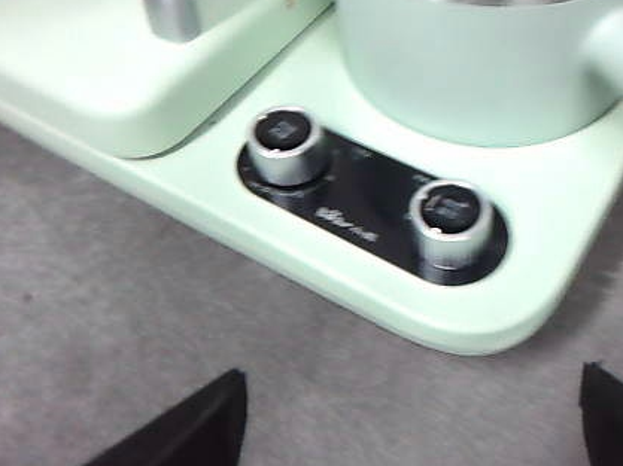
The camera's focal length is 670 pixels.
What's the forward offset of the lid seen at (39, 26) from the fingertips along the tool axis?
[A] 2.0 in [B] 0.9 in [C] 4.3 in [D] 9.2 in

D

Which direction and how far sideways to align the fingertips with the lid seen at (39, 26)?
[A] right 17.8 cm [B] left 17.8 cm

B

